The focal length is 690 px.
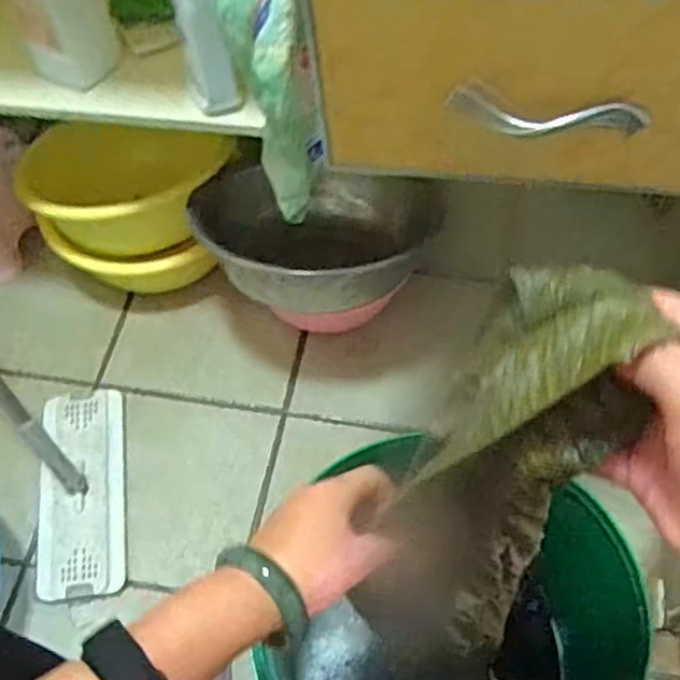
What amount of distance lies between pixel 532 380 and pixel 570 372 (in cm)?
2.2

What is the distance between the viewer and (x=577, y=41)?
0.514m

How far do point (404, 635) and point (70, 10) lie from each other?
756mm

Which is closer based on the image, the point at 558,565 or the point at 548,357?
the point at 548,357

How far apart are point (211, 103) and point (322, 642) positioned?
23.51 inches

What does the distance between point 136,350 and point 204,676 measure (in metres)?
0.873

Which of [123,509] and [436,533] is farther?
[123,509]

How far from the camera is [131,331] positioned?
3.813 ft

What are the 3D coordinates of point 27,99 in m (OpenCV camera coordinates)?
(-0.398, -0.284, 0.979)

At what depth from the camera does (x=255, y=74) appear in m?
0.669

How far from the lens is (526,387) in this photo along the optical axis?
304 millimetres

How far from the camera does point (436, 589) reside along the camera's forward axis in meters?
0.689

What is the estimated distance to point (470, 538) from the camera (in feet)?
2.264

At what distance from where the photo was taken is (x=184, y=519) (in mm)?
940

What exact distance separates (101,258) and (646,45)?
89.5cm

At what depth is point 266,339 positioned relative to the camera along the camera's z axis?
3.714 ft

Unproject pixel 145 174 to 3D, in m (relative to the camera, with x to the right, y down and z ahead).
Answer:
(-0.334, -0.258, 1.291)

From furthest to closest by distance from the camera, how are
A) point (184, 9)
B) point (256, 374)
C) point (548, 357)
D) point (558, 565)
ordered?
point (256, 374) → point (184, 9) → point (558, 565) → point (548, 357)

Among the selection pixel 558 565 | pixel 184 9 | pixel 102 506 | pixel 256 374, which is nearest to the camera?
pixel 558 565

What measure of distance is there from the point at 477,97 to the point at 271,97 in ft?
0.745

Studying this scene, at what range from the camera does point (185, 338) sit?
1.153m

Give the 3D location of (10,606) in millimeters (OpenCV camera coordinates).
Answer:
(-447, 361, 872)

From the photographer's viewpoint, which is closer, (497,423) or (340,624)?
(497,423)
